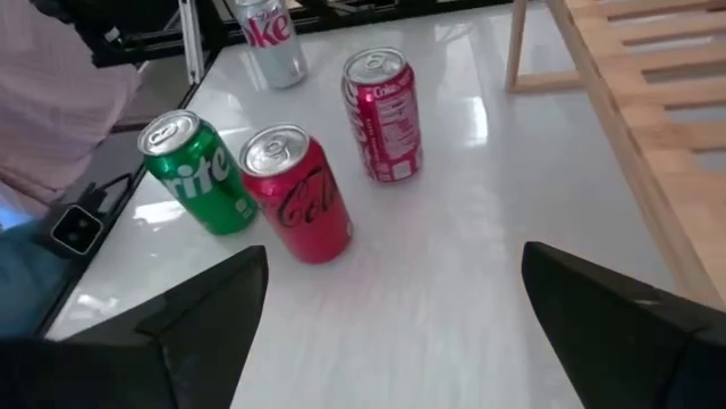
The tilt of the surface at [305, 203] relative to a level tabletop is 89°.
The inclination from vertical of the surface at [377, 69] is 85°.
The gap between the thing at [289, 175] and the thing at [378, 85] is 57 millimetres.
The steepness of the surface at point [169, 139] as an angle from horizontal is 6°.
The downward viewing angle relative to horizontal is 50°.
